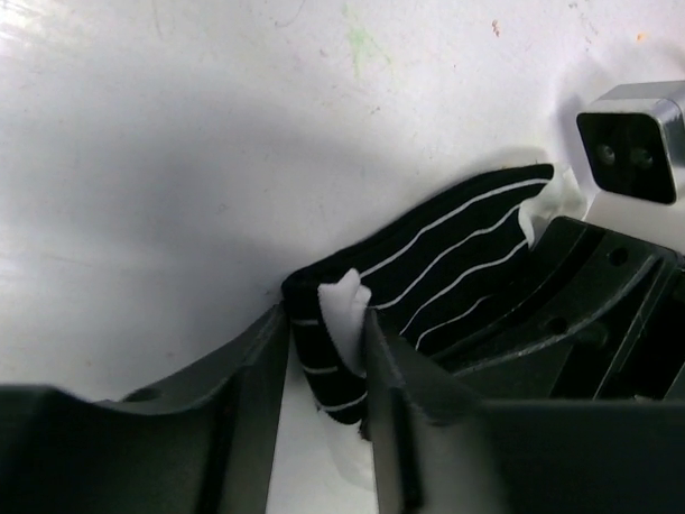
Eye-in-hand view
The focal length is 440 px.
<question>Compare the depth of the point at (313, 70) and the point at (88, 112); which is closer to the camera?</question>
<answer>the point at (88, 112)</answer>
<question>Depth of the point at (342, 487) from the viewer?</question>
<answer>about 19.8 cm</answer>
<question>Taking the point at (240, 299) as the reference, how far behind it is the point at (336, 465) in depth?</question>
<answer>about 4.8 cm</answer>
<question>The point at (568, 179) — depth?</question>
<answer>about 21.3 cm</answer>
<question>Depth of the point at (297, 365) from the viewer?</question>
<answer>about 16.4 cm</answer>
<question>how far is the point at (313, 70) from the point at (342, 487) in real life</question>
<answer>about 17.4 cm</answer>
